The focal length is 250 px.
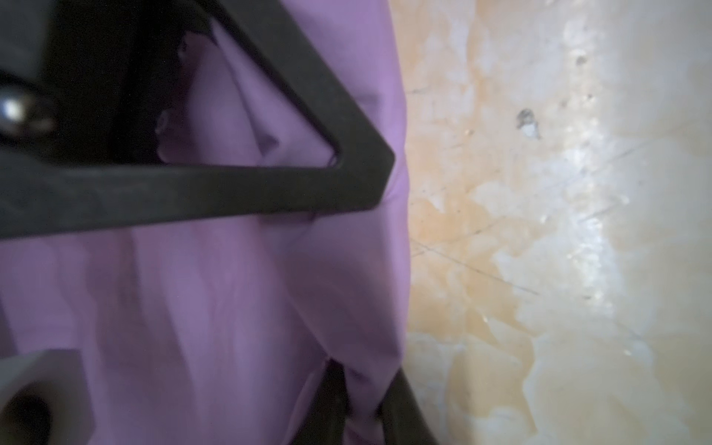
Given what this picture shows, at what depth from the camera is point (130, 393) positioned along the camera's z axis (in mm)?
144

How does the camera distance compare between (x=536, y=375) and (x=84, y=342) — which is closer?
(x=536, y=375)

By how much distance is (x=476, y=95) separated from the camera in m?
0.079

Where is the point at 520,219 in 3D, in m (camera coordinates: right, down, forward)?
(0.051, 0.000, 0.079)

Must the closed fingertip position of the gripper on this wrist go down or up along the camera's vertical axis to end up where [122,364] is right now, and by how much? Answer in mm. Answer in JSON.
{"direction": "down", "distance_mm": 27}

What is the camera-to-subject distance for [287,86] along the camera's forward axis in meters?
0.056

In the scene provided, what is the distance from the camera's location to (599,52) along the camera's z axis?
6.9cm

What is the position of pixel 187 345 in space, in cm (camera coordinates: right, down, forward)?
(-8.6, 5.9, 12.5)

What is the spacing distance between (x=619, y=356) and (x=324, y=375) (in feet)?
0.294

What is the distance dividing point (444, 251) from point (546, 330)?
39mm

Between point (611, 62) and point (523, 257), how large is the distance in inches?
2.20

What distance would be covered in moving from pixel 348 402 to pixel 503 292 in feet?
0.194

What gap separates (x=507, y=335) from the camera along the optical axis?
84mm

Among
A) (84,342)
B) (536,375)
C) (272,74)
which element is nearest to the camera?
(272,74)

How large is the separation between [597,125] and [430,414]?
10.6 cm

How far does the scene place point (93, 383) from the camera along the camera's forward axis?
0.149 m

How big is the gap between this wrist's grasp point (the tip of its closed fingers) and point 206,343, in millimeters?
79

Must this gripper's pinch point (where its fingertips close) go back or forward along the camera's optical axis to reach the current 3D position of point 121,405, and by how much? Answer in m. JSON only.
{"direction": "forward", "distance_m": 0.051}

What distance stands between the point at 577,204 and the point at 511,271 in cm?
2.6

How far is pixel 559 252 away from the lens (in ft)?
0.253

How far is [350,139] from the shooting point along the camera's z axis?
2.43 inches

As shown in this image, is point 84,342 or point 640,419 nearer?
point 640,419

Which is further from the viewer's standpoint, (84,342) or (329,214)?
(84,342)

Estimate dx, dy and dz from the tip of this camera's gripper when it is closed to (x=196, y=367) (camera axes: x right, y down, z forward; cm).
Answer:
(-8.2, 1.9, 2.9)

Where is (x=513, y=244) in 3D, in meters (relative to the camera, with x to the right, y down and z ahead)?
(0.050, 0.008, 0.081)

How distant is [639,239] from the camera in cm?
7.1

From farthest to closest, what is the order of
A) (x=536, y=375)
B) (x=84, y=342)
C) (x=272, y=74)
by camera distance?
(x=84, y=342) > (x=536, y=375) > (x=272, y=74)
